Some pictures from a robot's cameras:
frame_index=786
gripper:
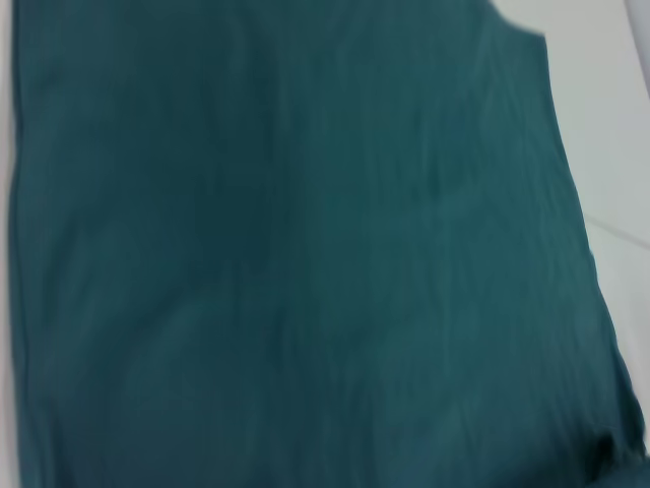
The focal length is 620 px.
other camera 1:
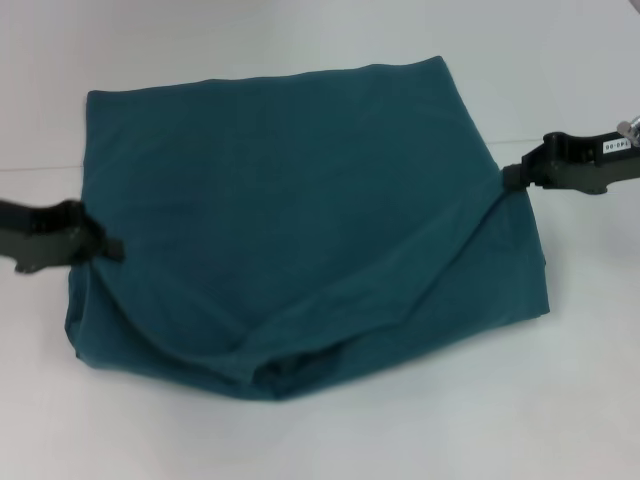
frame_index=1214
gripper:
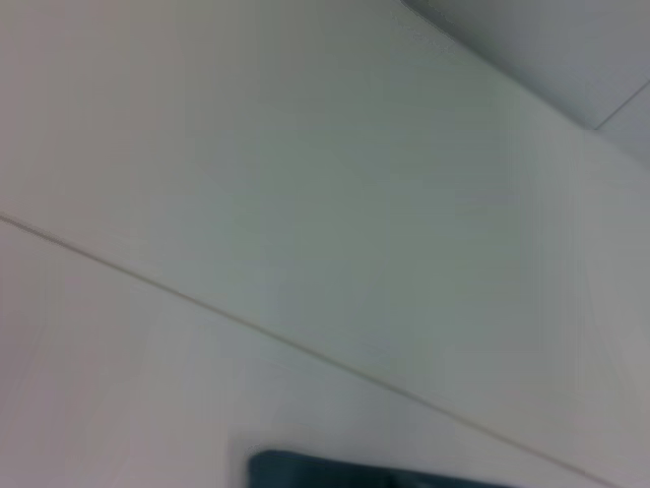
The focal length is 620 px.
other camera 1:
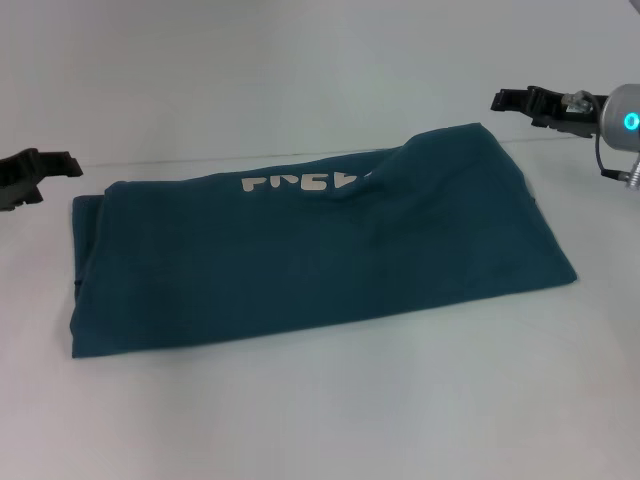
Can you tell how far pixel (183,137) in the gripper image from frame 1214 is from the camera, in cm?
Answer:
39.8 centimeters
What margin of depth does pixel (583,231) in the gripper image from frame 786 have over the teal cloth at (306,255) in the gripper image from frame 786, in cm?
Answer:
25.6 centimeters
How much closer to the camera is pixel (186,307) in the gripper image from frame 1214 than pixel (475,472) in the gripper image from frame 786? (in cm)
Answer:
6.4 centimeters
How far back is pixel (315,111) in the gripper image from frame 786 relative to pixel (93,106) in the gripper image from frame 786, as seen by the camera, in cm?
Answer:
10.4 centimeters
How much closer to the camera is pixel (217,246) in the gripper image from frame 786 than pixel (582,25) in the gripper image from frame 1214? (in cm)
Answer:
50.5 centimeters
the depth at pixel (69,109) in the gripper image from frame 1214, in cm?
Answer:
35.8 centimeters
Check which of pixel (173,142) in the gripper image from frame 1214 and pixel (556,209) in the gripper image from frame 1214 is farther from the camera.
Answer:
Pixel (556,209) in the gripper image from frame 1214
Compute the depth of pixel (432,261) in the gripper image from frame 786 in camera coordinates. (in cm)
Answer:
41.5 centimeters
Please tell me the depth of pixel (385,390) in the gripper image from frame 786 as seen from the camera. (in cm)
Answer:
34.8 centimeters
